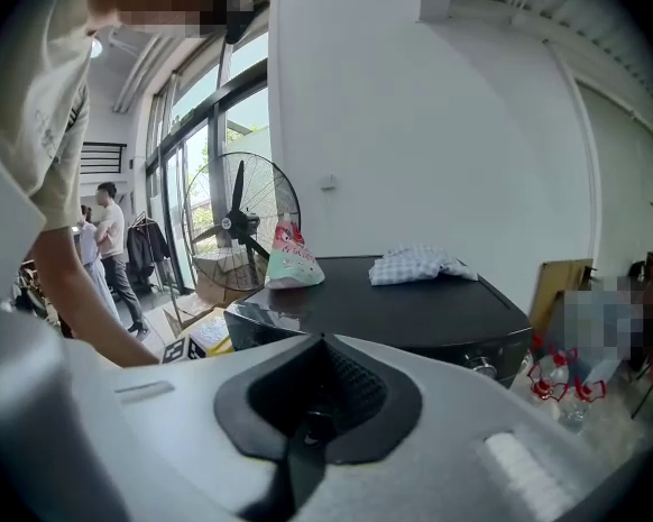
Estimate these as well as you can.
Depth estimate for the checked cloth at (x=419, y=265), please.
Around 36.1 cm.
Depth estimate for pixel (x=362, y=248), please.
Around 95.1 cm.
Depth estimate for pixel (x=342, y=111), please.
Around 76.1 cm.
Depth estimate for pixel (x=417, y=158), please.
Around 72.0 cm.
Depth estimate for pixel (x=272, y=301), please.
Around 36.9 cm.
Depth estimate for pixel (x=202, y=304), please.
Around 112.1 cm.
